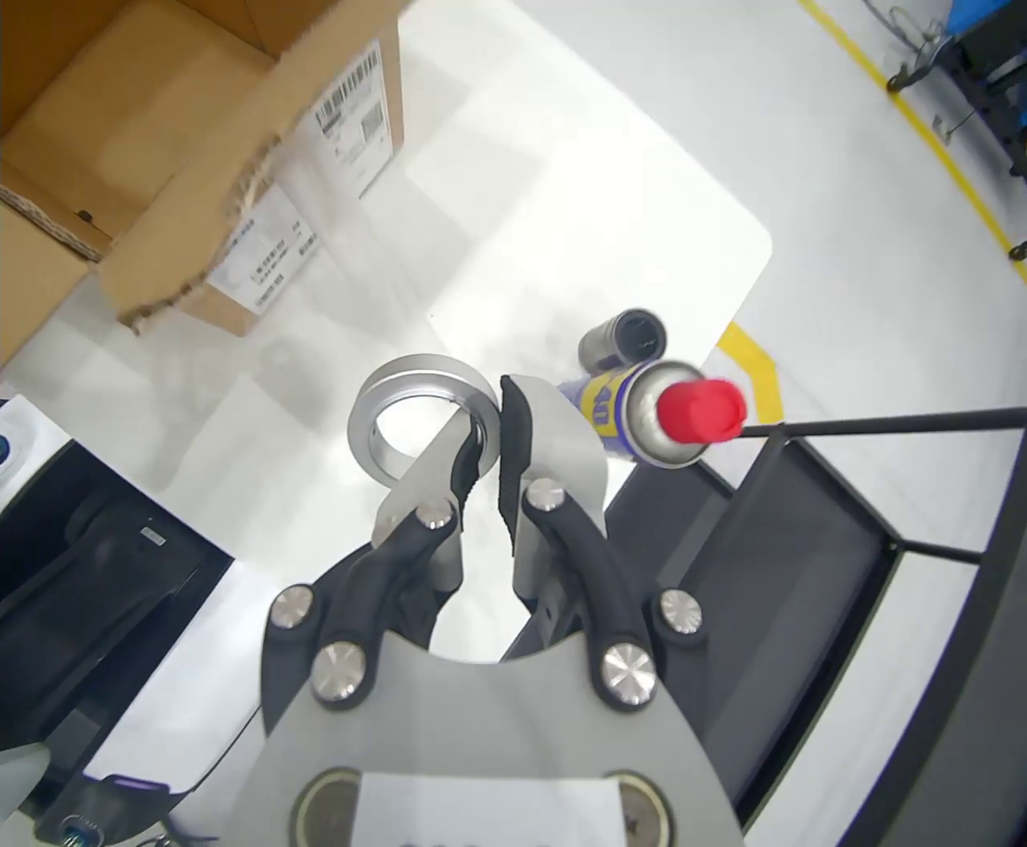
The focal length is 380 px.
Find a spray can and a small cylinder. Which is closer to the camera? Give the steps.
Spray can: at (643, 408), depth ~ 20.6 cm
Small cylinder: at (626, 336), depth ~ 30.6 cm
Comparison: 20.6 < 30.6
Answer: spray can
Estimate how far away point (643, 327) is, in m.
0.310
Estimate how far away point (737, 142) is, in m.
1.199
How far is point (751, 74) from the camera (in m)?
1.235
